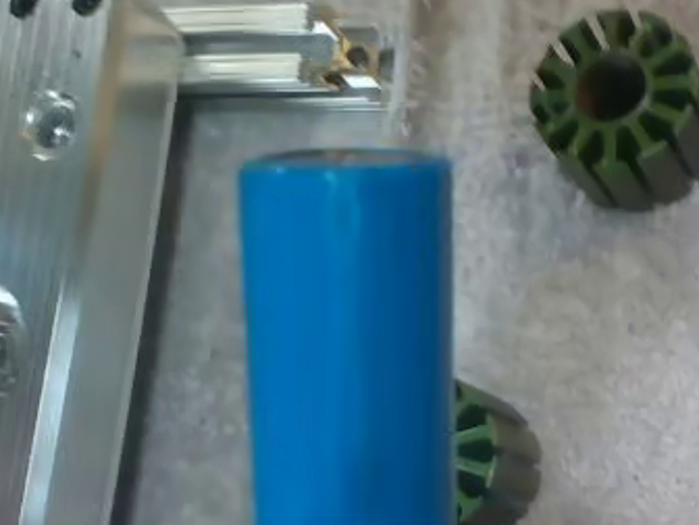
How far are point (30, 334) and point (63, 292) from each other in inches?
0.56

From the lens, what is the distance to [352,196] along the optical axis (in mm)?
83

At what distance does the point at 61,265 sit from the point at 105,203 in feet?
0.07

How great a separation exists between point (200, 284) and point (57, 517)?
0.277ft

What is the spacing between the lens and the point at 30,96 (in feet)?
1.15

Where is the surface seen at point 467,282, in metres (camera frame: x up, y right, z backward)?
(-0.005, 0.032, -0.348)

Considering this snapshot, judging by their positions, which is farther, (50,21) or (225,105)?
(225,105)

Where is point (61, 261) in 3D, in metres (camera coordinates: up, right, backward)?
(0.000, -0.077, -0.335)

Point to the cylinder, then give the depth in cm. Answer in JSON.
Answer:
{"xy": [348, 478], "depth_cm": 8.7}

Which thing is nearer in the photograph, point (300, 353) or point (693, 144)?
point (300, 353)

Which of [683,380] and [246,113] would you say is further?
[246,113]

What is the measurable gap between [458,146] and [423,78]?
2.4 cm

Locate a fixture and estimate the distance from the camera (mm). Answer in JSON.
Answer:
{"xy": [46, 396], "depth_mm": 331}

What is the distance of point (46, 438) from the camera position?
32.9 cm

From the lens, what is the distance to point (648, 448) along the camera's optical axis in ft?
1.05

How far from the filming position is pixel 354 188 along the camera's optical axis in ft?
0.27

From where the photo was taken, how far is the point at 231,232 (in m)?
0.38

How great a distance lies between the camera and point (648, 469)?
0.32 meters

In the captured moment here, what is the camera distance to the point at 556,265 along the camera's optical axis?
340 millimetres
